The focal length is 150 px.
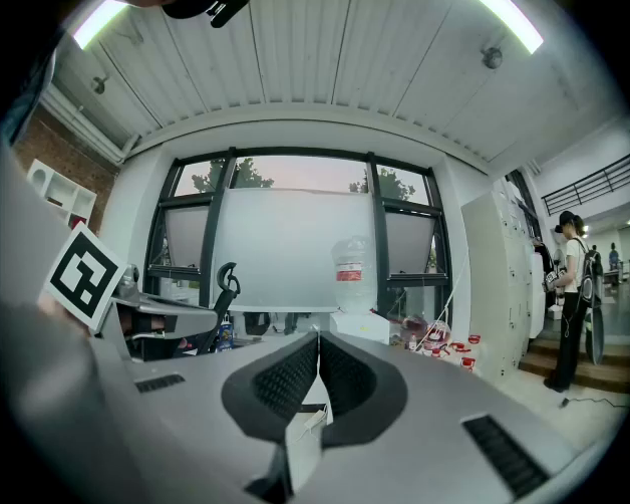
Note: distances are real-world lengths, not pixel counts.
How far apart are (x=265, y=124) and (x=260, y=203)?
893 mm

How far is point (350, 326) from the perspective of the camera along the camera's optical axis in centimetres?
71.4

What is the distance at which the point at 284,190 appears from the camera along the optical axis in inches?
60.37

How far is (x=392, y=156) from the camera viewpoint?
1.63 meters

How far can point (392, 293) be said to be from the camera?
157.0cm

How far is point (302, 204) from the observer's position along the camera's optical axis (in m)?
1.51

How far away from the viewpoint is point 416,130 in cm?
134.6

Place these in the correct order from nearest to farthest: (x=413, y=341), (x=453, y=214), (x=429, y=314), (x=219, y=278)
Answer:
(x=219, y=278) < (x=413, y=341) < (x=453, y=214) < (x=429, y=314)

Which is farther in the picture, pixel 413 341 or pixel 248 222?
pixel 248 222

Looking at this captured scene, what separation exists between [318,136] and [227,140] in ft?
3.60

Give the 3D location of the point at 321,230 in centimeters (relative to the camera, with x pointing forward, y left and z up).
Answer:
(146.2, -6.3, 21.0)

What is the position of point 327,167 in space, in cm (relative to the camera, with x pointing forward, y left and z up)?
(164.5, -14.3, 99.3)

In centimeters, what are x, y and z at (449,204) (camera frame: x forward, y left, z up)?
(137.2, -156.1, 56.8)

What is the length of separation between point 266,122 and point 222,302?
1.77 meters

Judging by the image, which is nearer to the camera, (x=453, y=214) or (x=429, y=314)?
(x=453, y=214)

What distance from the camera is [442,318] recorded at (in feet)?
4.30

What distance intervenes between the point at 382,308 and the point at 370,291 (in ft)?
2.28

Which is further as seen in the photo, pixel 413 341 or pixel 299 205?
pixel 299 205

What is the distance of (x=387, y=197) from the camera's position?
1.58 metres

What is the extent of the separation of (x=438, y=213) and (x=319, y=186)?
1.46m

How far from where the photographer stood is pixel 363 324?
71.7 centimetres

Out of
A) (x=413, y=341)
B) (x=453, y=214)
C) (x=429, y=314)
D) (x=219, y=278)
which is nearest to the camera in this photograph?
(x=219, y=278)

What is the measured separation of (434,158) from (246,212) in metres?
2.40
